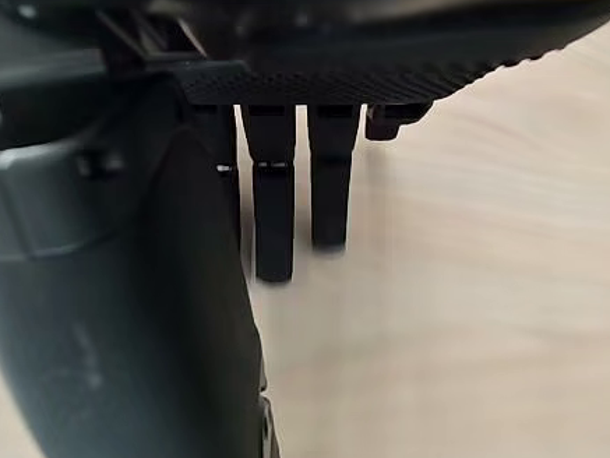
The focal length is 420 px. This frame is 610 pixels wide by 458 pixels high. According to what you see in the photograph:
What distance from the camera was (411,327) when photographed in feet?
0.66

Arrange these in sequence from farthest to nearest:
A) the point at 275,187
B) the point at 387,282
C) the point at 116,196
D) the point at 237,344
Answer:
1. the point at 387,282
2. the point at 275,187
3. the point at 237,344
4. the point at 116,196

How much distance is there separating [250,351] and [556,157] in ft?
0.81

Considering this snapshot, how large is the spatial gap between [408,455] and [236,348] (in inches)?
6.14

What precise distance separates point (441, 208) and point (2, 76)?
20.0 cm

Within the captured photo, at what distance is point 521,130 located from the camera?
248mm

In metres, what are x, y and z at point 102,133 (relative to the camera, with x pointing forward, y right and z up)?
(0.049, -0.023, 0.011)

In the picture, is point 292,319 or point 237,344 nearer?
point 237,344

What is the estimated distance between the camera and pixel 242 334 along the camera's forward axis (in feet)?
0.26

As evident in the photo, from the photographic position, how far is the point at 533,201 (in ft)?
0.80

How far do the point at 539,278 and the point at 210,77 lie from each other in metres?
0.23

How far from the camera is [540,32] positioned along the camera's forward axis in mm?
54

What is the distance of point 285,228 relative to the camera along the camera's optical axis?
160mm

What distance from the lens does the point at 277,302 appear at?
0.18 metres

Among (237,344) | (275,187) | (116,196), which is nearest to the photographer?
(116,196)

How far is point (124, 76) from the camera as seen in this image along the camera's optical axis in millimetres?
55

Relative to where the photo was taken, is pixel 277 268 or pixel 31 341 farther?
pixel 277 268

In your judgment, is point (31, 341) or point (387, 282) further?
point (387, 282)

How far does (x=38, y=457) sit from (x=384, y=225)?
16.3 centimetres

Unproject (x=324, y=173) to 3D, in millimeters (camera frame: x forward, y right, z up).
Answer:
(161, 8, 22)

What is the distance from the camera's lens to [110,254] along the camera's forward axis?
0.05 metres

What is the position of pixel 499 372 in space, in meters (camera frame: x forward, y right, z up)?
(0.217, 0.102, -0.075)

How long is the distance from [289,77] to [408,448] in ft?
0.60
